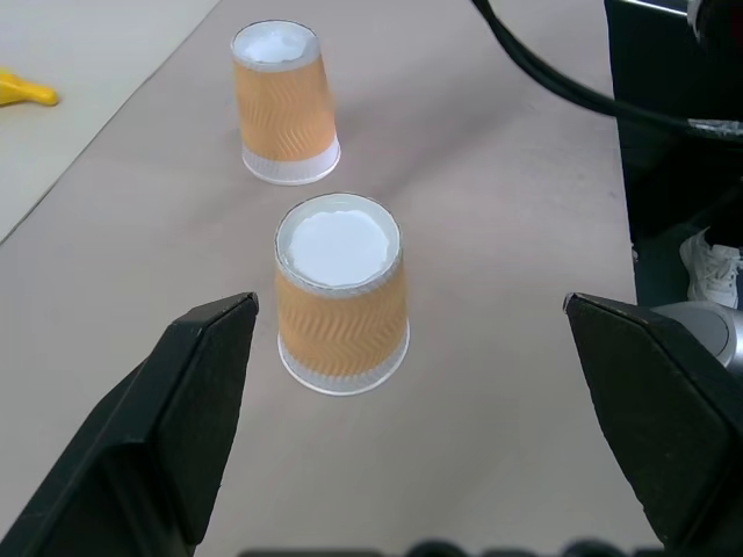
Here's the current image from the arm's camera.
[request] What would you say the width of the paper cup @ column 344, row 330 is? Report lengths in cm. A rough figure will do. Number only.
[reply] 6
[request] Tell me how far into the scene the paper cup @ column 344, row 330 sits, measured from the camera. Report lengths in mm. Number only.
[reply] 195
